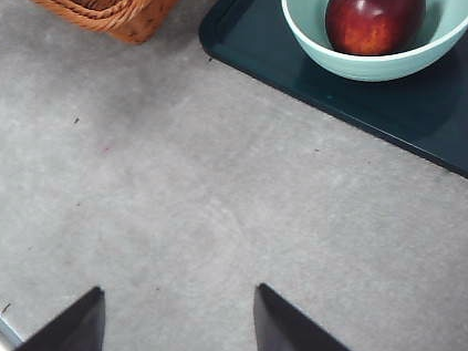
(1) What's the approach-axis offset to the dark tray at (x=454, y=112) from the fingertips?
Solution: 20.7 centimeters or so.
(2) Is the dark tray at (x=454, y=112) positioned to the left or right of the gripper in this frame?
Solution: Right, that's it.
